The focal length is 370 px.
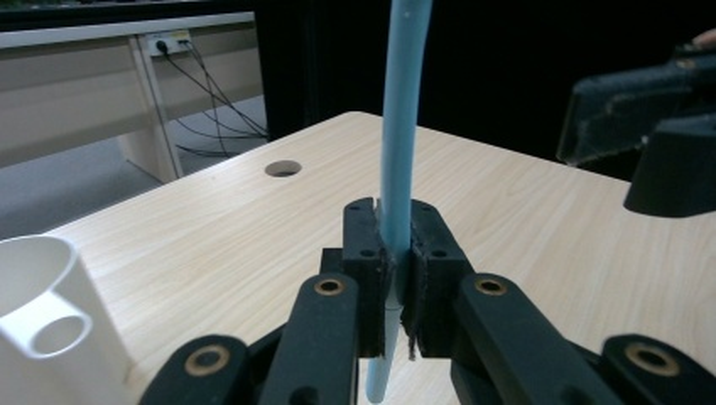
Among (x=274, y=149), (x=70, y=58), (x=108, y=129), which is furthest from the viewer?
(x=108, y=129)

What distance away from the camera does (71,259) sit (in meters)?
0.195

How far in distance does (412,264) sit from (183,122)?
233.2cm

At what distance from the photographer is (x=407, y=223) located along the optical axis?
0.278 feet

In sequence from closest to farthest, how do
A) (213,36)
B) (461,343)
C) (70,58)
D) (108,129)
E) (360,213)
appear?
(461,343), (360,213), (70,58), (108,129), (213,36)

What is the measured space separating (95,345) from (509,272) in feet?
0.982

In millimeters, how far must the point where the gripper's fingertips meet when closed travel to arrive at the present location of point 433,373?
173

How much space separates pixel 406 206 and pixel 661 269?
14.27 inches

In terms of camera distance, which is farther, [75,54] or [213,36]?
[213,36]

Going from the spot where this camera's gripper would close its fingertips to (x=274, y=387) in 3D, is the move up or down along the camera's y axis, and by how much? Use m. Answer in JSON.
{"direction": "down", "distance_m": 0.017}

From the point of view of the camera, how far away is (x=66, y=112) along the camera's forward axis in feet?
4.261

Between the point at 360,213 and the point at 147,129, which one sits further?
the point at 147,129

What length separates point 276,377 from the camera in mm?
50

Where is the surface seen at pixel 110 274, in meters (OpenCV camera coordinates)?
(-0.220, 0.064, 0.324)

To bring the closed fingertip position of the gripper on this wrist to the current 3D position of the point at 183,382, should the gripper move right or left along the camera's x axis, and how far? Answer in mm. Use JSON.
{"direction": "left", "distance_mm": 34}

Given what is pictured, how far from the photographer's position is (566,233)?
371mm

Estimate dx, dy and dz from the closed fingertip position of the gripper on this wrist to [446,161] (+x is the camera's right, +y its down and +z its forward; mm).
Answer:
(114, -65, 398)

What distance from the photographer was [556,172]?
18.96 inches

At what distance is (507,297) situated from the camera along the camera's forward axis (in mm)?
67

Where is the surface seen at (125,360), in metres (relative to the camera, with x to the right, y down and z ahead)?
(-0.155, 0.105, 0.242)

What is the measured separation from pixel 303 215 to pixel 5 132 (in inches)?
54.61

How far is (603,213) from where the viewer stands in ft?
1.317

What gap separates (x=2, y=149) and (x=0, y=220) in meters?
0.508

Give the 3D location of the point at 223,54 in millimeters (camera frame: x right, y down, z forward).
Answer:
(-594, -655, 1615)

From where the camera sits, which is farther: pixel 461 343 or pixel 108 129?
pixel 108 129

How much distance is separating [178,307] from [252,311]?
0.060 metres

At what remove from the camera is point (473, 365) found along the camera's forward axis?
7.1 cm
